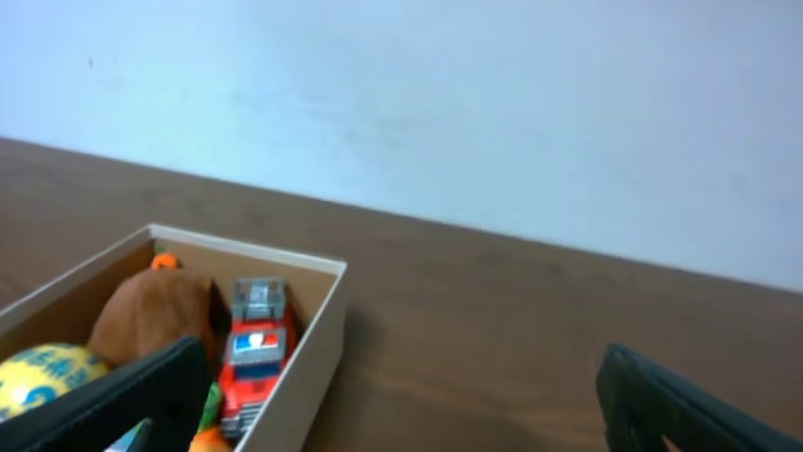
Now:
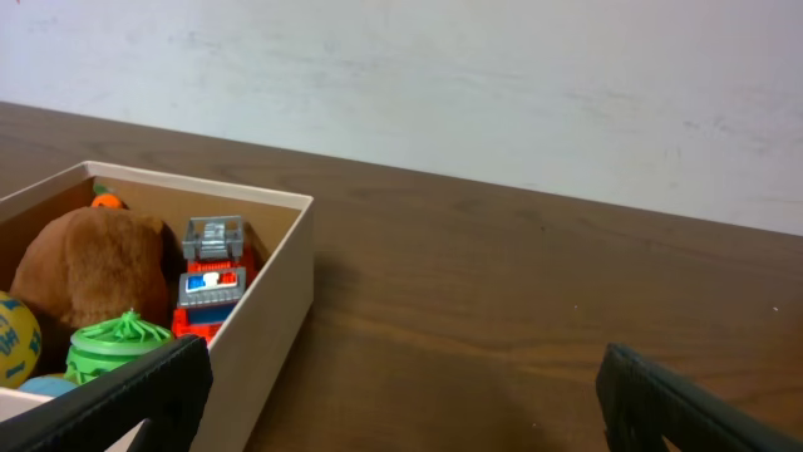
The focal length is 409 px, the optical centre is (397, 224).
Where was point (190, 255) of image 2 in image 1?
[237, 316]
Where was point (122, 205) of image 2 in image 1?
[177, 264]
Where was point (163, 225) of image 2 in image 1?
[212, 282]
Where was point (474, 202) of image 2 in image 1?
[495, 256]
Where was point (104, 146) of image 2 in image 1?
[155, 194]
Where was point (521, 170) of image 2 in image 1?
[541, 224]
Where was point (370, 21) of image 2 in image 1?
[400, 87]
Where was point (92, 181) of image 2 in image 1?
[153, 242]
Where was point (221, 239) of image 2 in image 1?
[265, 302]
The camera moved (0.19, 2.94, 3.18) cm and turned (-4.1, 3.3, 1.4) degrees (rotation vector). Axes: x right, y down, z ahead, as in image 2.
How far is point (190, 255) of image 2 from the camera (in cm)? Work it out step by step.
In image 1: (237, 316)
Lens distortion: small
Without the rotation = (237, 316) rotated by (4.1, -3.3, -1.4) degrees = (214, 292)
Disparity in y = 292 - 255 = 37 px
Pixels from centre = 292 - 224 = 68 px
Depth = (focal length * move down - pixels from centre * move ahead) / disparity = (409 * 2.94 - 68 * 3.18) / 37 = (1202.46 - 216.24) / 37 = 986.22 / 37 = 26.7 cm
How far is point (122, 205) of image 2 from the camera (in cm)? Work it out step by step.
In image 1: (177, 264)
Lens distortion: small
Without the rotation = (177, 264) rotated by (4.1, -3.3, -1.4) degrees = (148, 241)
Disparity in y = 241 - 205 = 36 px
Pixels from centre = 241 - 224 = 17 px
Depth = (focal length * move down - pixels from centre * move ahead) / disparity = (409 * 2.94 - 17 * 3.18) / 36 = (1202.46 - 54.06) / 36 = 1148.4 / 36 = 31.9 cm
